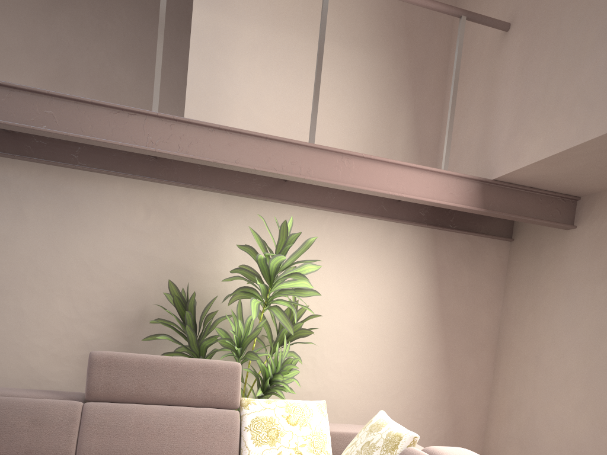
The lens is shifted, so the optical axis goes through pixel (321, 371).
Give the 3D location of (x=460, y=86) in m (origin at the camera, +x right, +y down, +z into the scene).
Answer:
(1.01, -2.09, 3.93)

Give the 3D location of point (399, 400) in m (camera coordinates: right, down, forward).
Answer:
(0.61, 0.23, 4.23)

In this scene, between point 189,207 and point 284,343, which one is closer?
point 284,343

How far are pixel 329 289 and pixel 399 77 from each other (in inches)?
66.7

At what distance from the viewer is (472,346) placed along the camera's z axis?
4.35 metres

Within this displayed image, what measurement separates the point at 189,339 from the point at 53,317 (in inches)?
38.8

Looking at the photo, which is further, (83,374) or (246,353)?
(83,374)

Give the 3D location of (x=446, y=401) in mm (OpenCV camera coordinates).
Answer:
(1004, 246, 4340)

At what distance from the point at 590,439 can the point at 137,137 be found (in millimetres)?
3193

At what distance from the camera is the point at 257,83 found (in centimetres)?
378

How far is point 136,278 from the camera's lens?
361cm

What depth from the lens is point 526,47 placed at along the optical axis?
3.19 meters

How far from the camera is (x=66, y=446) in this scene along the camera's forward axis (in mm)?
2576

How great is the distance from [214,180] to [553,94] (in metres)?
2.13

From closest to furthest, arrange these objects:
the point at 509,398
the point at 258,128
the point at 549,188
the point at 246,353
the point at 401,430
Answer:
the point at 401,430 < the point at 246,353 < the point at 549,188 < the point at 258,128 < the point at 509,398

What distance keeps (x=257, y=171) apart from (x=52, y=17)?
3.46 metres

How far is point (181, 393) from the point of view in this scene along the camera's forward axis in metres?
2.84

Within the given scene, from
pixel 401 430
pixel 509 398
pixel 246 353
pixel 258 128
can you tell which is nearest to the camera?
pixel 401 430

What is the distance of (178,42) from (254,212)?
2658 mm

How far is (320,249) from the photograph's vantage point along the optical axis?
3.93 m

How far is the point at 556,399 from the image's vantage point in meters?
3.69

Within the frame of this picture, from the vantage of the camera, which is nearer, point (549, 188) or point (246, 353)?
point (246, 353)

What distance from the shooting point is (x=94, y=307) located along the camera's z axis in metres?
3.56
